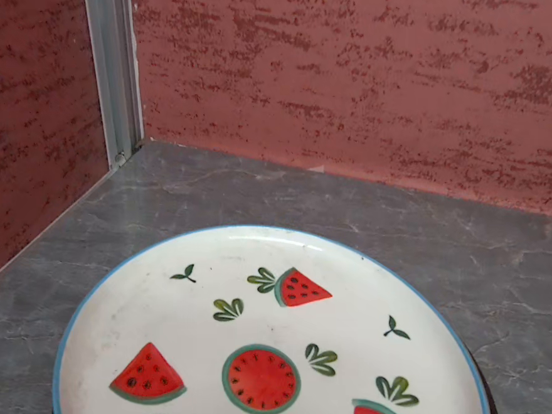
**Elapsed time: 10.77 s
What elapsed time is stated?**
10.77 s

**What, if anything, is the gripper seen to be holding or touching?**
Nothing; no gripper is visible.

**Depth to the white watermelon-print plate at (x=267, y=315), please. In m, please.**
0.244 m.

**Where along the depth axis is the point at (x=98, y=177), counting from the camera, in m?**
0.507 m.

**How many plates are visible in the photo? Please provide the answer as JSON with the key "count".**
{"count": 1}

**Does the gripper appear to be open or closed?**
Cannot be determined; it is out of view.

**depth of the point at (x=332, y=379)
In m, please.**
0.213 m.

